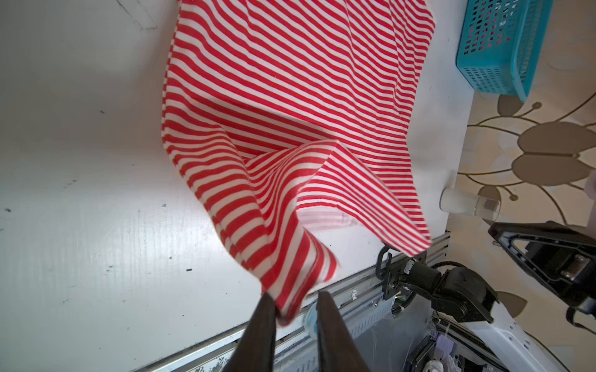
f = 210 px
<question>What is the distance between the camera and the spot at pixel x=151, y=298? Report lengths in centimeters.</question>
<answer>Roughly 18.1 centimeters</answer>
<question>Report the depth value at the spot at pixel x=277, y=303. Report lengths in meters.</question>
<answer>Roughly 0.092 meters</answer>
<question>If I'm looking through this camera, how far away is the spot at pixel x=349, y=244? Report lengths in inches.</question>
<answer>Roughly 13.6 inches</answer>
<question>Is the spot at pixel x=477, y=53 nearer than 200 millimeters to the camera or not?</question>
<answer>Nope</answer>
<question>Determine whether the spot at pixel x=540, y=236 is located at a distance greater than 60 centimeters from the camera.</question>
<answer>Nope</answer>
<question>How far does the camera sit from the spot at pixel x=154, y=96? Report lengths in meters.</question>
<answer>Roughly 0.158 meters</answer>
